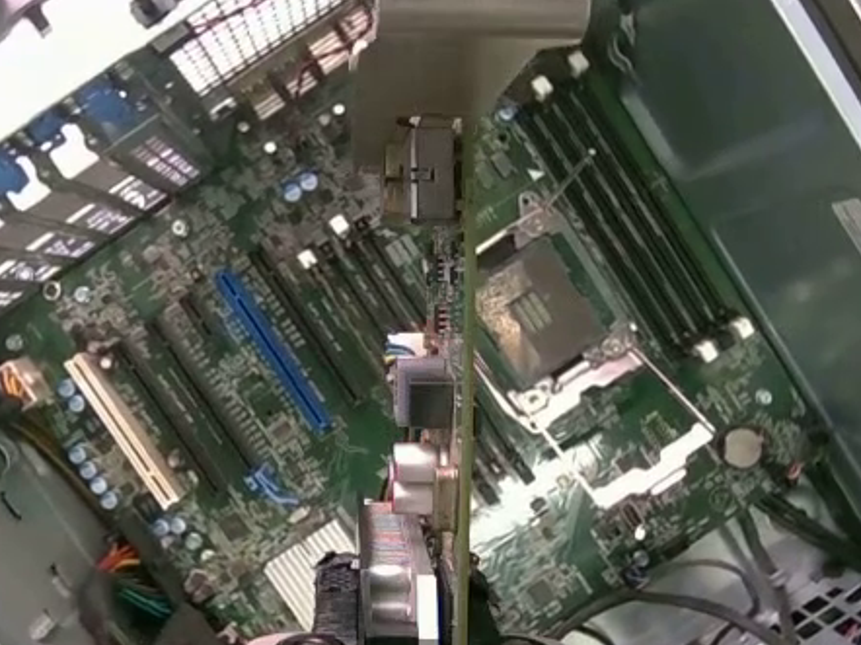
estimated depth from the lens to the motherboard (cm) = 37.7
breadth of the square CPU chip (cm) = 4.6
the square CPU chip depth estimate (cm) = 37.4
